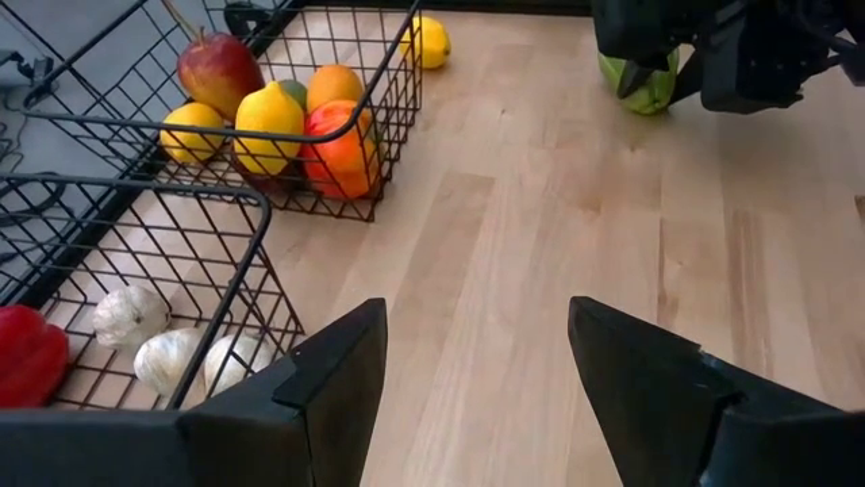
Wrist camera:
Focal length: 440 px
Of the red pepper and the red apple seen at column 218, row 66, the object located closer to the end-effector's fingertips is the red pepper.
Out of the whitish bulb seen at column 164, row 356 and the yellow lemon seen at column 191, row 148, the one positioned farther from the gripper's fingertips is the yellow lemon.
